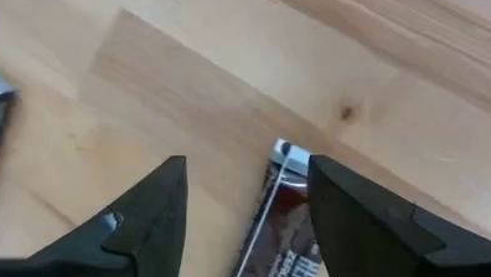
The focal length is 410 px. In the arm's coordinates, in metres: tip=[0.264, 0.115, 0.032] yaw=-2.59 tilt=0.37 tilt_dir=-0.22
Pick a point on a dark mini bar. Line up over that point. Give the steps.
Dark mini bar: pixel (273, 249)
Spot straight below the gripper: (275, 146)
Offset right in the image ≈ 0.000 m
Offset up in the image ≈ -0.038 m
Image right, in the arm's axes = (cos(yaw), sin(yaw)) = (cos(-2.59), sin(-2.59)) = (-0.852, -0.524)
Image up, in the arm's axes = (-sin(yaw), cos(yaw)) = (0.524, -0.852)
Move = offset right × image right + offset up × image up = 0.000 × (-0.852, -0.524) + (-0.038) × (0.524, -0.852) = (-0.020, 0.032) m
Goal = tip + move = (0.264, 0.115) + (-0.020, 0.032) = (0.244, 0.147) m
Length of the move = √((-0.020)² + 0.032²) = 0.038 m
Lined up to begin with (within 0.02 m)? 0.038 ≥ 0.02, so no
